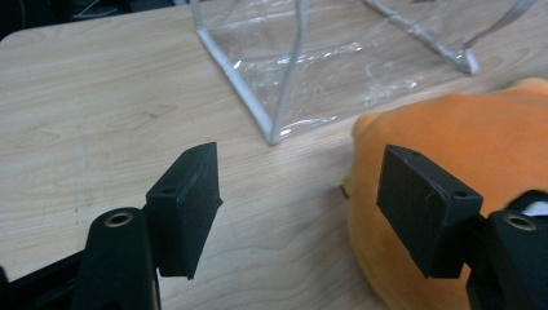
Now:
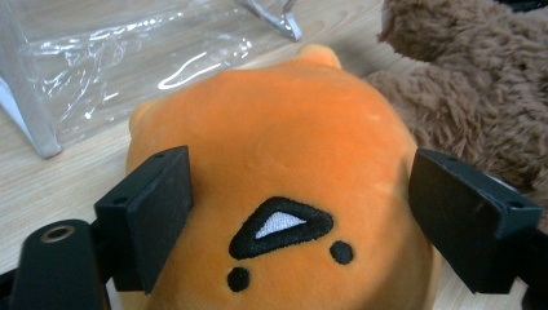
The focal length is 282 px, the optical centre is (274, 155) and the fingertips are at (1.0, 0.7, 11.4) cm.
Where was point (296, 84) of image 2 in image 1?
[536, 109]
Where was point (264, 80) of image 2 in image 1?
[498, 104]
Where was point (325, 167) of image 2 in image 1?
out of view
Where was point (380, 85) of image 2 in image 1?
out of view
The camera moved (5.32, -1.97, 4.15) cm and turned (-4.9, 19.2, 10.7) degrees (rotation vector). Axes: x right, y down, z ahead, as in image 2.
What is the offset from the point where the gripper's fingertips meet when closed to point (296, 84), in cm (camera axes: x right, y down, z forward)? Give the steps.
Match in image 1: (536, 109)
Lens distortion: small
Corrected for the turn = (536, 109) rotated by (4.9, -19.2, -10.7) degrees = (390, 64)
Shift in x = 390 - 296 = 94 px
Pixels from centre = 390 - 274 = 116 px
Depth = (focal length * move right - pixels from centre * move ahead) / shift = (282 * 5.32 - 116 * 4.15) / 94 = (1500.24 - 481.4) / 94 = 1018.84 / 94 = 10.8 cm
Right of the camera = (x - centre x) * depth / focal length = (296 - 274) * 10.8 / 282 = 0.8 cm
Down from the camera = (y - centre y) * depth / focal length = (84 - 155) * 10.8 / 282 = -2.7 cm
From the fingertips = (right, down, depth) - fingertips = (0.8, -2.7, 10.8) - (1.0, 0.7, 11.4) = (-0.2, -3.4, -0.6) cm
If I closed now, would that point be between the fingertips? no
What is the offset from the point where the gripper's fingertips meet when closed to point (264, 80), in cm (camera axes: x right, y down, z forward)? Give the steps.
Match in image 1: (498, 104)
Lens distortion: small
Corrected for the turn = (498, 104) rotated by (4.9, -19.2, -10.7) degrees = (363, 62)
Shift in x = 363 - 264 = 99 px
Pixels from centre = 363 - 274 = 89 px
Depth = (focal length * move right - pixels from centre * move ahead) / shift = (282 * 5.32 - 89 * 4.15) / 99 = (1500.24 - 369.35) / 99 = 1130.89 / 99 = 11.4 cm
Right of the camera = (x - centre x) * depth / focal length = (264 - 274) * 11.4 / 282 = -0.4 cm
Down from the camera = (y - centre y) * depth / focal length = (80 - 155) * 11.4 / 282 = -3.0 cm
From the fingertips = (right, down, depth) - fingertips = (-0.4, -3.0, 11.4) - (1.0, 0.7, 11.4) = (-1.4, -3.7, 0.0) cm
If I closed now, would that point be between the fingertips? no
